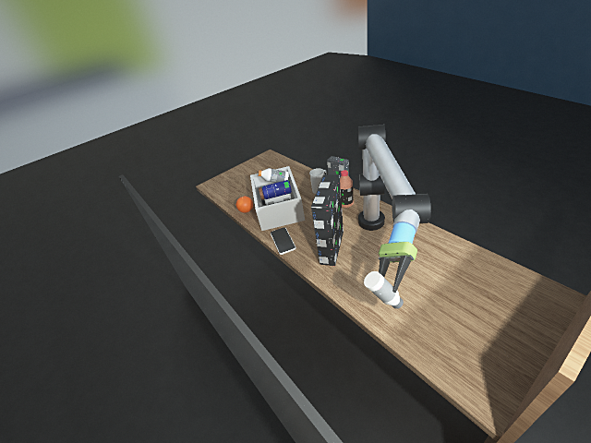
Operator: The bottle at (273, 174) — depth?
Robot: 1.47 meters
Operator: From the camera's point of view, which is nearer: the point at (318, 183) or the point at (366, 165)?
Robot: the point at (366, 165)
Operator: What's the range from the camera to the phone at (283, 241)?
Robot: 1.29 meters
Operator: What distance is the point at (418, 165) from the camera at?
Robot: 2.73 meters
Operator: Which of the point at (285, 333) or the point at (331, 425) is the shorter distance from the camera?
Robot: the point at (331, 425)
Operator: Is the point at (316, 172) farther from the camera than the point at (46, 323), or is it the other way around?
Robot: the point at (46, 323)
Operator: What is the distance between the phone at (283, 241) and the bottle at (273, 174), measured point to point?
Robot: 0.36 meters
